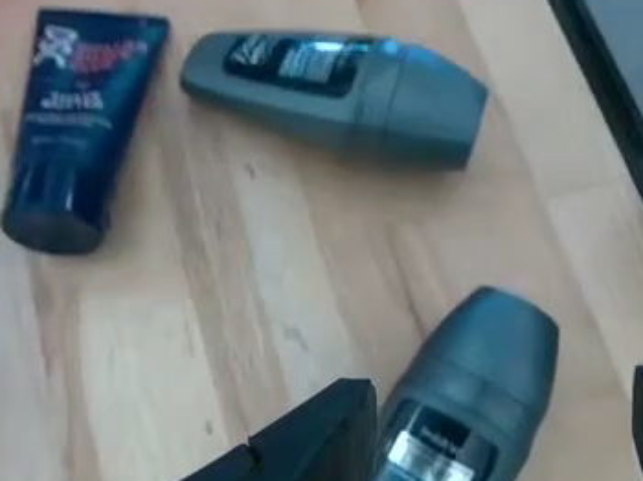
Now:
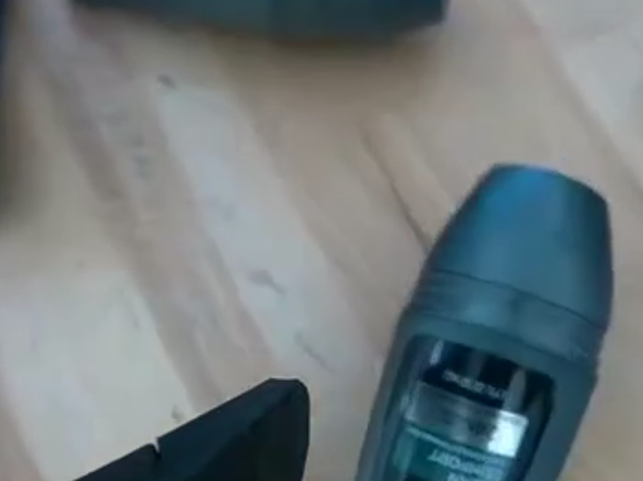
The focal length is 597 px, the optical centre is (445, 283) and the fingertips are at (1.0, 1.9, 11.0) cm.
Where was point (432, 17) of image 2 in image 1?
[458, 167]
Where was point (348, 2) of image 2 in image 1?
[398, 149]
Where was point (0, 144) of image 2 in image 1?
[122, 197]
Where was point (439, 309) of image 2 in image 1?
[426, 383]
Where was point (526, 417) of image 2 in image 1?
[473, 471]
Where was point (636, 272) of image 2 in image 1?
[573, 382]
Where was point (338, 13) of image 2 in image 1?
[390, 154]
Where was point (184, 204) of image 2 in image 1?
[246, 266]
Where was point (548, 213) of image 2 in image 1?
[515, 329]
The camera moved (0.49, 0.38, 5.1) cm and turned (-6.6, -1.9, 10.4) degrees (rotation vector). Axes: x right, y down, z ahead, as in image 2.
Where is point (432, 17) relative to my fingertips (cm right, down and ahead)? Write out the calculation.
Match in image 1: (458, 167)
Lens distortion: small
Without the rotation = (458, 167) rotated by (6.6, 1.9, -10.4) degrees = (450, 92)
Disparity in y = 92 - 17 = 75 px
Pixels from centre = 92 - 283 = -191 px
Depth = (focal length * move down - pixels from centre * move ahead) / disparity = (597 * 0.38 - (-191) * 5.1) / 75 = (226.86 - (-974.1)) / 75 = 1200.96 / 75 = 16.0 cm
Right of the camera = (x - centre x) * depth / focal length = (432 - 445) * 16.0 / 597 = -0.3 cm
Down from the camera = (y - centre y) * depth / focal length = (17 - 283) * 16.0 / 597 = -7.1 cm
From the fingertips = (right, down, depth) - fingertips = (-0.3, -7.1, 16.0) - (1.0, 1.9, 11.0) = (-1.3, -9.0, 5.0) cm
If I closed now, would that point be between the fingertips? no
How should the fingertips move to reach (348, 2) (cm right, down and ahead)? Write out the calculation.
Match in image 1: (398, 149)
Lens distortion: small
Without the rotation = (398, 149) rotated by (6.6, 1.9, -10.4) degrees = (386, 85)
Disparity in y = 85 - 2 = 83 px
Pixels from centre = 85 - 283 = -198 px
Depth = (focal length * move down - pixels from centre * move ahead) / disparity = (597 * 0.38 - (-198) * 5.1) / 83 = (226.86 - (-1009.8)) / 83 = 1236.66 / 83 = 14.9 cm
Right of the camera = (x - centre x) * depth / focal length = (348 - 445) * 14.9 / 597 = -2.4 cm
Down from the camera = (y - centre y) * depth / focal length = (2 - 283) * 14.9 / 597 = -7.0 cm
From the fingertips = (right, down, depth) - fingertips = (-2.4, -7.0, 14.9) - (1.0, 1.9, 11.0) = (-3.4, -8.9, 3.9) cm
If I closed now, would that point be between the fingertips? no
